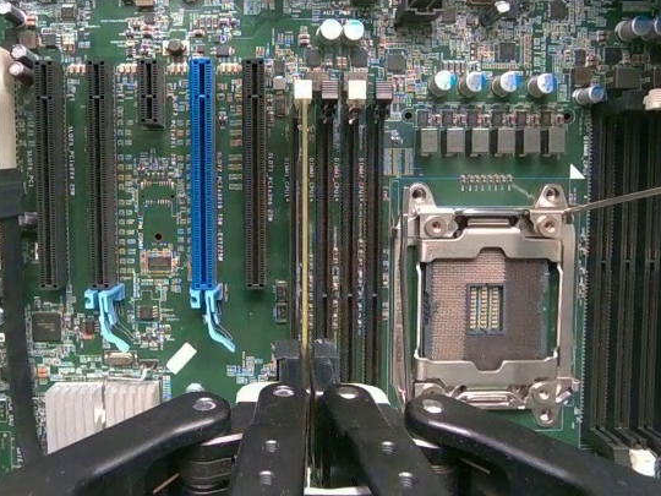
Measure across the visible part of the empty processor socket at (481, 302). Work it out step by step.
Actual size: about 6.7 cm
Edge pixels: (415, 301), (573, 305)
Size in the image = sqrt((573 - 415)^2 + (305 - 301)^2) = 158 px
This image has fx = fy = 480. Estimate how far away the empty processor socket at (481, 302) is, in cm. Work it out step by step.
Distance = focal length * actual size / size in the image = 480 * 6.7 / 158 = 20.4 cm
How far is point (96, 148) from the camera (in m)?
0.19
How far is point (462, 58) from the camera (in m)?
0.20
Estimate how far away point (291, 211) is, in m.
0.20
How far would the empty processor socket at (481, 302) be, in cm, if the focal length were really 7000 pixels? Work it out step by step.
Distance = focal length * actual size / size in the image = 7000 * 6.7 / 158 = 296.8 cm
